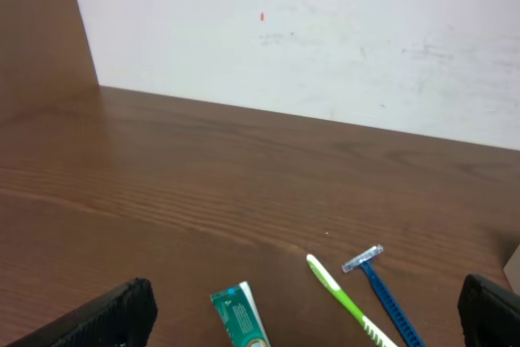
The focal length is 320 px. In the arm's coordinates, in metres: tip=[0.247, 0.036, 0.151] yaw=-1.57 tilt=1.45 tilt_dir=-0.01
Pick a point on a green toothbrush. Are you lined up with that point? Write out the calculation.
Green toothbrush: pixel (383, 342)
Where the gripper would land if it went straight down: below the picture
Error right in the picture ≈ 0.082 m
Error up in the picture ≈ 0.076 m
Picture right, in the arm's axes = (cos(yaw), sin(yaw)) = (cos(-1.57), sin(-1.57)) = (0.001, -1.000)
Picture up, in the arm's axes = (-sin(yaw), cos(yaw)) = (1.000, 0.001)
Move = error right · picture right + error up · picture up = 0.082 · (0.001, -1.000) + 0.076 · (1.000, 0.001) = (0.076, -0.082) m
New position = tip + move = (0.247, 0.036) + (0.076, -0.082) = (0.323, -0.046) m
Length of the move = √(0.076² + (-0.082)²) = 0.112 m
Lined up (within 0.02 m)? 0.112 ≥ 0.02, so no
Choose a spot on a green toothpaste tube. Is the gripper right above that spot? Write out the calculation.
Green toothpaste tube: pixel (234, 302)
Where the gripper would land if it went straight down: below the picture
Error right in the picture ≈ -0.037 m
Error up in the picture ≈ 0.104 m
Picture right, in the arm's axes = (cos(yaw), sin(yaw)) = (cos(-1.57), sin(-1.57)) = (0.001, -1.000)
Picture up, in the arm's axes = (-sin(yaw), cos(yaw)) = (1.000, 0.001)
Move = error right · picture right + error up · picture up = -0.037 · (0.001, -1.000) + 0.104 · (1.000, 0.001) = (0.104, 0.037) m
New position = tip + move = (0.247, 0.036) + (0.104, 0.037) = (0.351, 0.073) m
Length of the move = √(0.104² + 0.037²) = 0.110 m
Lined up (within 0.02 m)? 0.110 ≥ 0.02, so no
